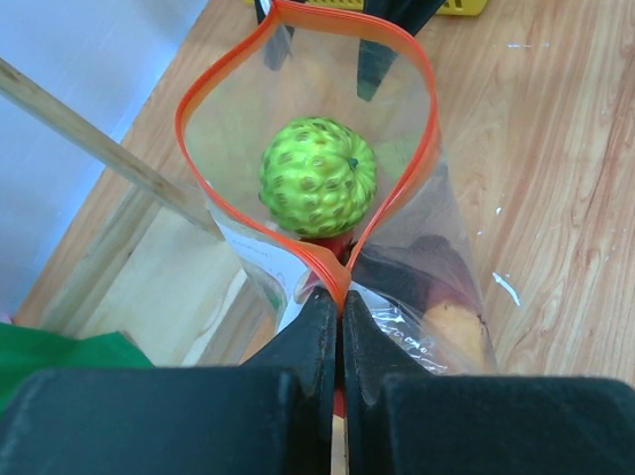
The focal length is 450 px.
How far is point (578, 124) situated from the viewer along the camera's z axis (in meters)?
0.39

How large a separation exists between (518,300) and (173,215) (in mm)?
408

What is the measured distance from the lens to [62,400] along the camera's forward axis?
3.4 centimetres

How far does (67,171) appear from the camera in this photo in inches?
26.23

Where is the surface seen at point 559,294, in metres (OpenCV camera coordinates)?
(0.188, 0.044, 0.337)

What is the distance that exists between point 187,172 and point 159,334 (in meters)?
0.22

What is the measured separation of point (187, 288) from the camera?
0.51 metres

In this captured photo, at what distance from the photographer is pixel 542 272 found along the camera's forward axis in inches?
13.74

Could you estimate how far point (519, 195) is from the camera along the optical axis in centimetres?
38.4

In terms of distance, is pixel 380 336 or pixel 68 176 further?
pixel 68 176

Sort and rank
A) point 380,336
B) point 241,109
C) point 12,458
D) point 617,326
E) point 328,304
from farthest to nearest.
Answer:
1. point 617,326
2. point 241,109
3. point 328,304
4. point 380,336
5. point 12,458

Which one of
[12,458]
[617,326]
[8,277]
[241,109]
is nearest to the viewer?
[12,458]

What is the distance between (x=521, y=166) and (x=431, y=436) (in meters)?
0.41

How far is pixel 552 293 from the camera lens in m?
0.34

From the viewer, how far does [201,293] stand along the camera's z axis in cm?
49.4

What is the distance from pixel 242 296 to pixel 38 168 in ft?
1.35

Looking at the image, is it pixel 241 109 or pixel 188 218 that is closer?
pixel 241 109

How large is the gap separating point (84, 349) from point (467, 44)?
0.55 metres

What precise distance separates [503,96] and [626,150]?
124 mm

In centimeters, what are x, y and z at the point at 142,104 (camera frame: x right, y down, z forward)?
(-27.5, -20.9, 72.1)

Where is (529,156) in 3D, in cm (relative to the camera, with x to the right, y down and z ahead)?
(19.2, -7.3, 39.4)

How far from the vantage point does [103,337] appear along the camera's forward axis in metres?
0.52

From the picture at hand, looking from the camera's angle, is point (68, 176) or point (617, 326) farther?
point (68, 176)
